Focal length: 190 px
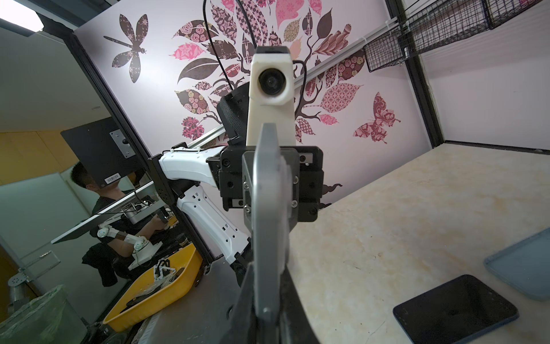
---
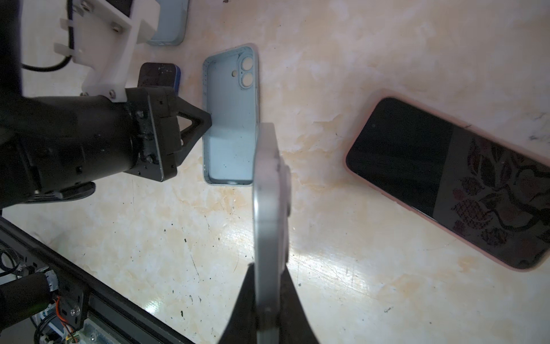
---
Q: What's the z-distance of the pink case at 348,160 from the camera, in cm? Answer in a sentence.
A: The distance from the camera to the pink case at 348,160 comes out to 17.9 centimetres.
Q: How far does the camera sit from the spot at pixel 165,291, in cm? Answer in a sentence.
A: In camera coordinates, the spot at pixel 165,291 has a depth of 26.9 centimetres.
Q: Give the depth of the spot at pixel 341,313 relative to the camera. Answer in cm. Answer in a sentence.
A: The spot at pixel 341,313 has a depth from the camera of 18.9 centimetres.
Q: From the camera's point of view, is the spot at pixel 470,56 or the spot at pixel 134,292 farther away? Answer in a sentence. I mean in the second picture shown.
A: Checking the spot at pixel 134,292 against the spot at pixel 470,56, the farther from the camera turns out to be the spot at pixel 134,292.
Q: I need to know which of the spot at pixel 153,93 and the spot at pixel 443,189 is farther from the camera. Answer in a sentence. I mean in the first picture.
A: Of the spot at pixel 153,93 and the spot at pixel 443,189, the one sitting further away is the spot at pixel 153,93.
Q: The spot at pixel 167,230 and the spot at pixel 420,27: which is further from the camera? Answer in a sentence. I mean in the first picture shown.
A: Comparing how far the spot at pixel 167,230 and the spot at pixel 420,27 are from the camera, the farther is the spot at pixel 167,230.
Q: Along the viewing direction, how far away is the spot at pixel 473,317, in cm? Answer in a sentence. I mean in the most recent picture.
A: Measured from the camera, the spot at pixel 473,317 is 15.5 centimetres away.
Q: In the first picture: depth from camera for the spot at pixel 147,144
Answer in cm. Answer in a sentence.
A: The camera is separated from the spot at pixel 147,144 by 73.2 centimetres.
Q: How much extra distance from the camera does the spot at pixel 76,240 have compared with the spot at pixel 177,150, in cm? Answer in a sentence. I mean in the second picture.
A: The spot at pixel 76,240 is more remote from the camera than the spot at pixel 177,150 by 18.7 centimetres.
